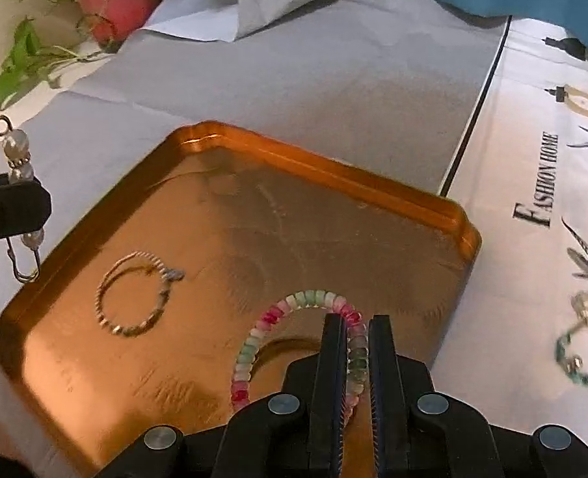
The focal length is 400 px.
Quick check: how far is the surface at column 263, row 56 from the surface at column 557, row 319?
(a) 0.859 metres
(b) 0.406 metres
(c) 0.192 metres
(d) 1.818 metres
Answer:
b
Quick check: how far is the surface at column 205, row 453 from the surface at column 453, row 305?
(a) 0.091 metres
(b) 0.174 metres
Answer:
b
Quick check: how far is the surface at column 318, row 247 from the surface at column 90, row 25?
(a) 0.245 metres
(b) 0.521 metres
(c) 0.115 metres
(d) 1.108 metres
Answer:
b
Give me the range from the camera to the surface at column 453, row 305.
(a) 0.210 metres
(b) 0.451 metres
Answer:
a
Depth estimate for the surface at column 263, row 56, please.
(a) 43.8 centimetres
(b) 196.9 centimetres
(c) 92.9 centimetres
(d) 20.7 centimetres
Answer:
a
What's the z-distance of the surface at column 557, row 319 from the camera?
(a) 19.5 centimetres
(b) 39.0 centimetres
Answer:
a
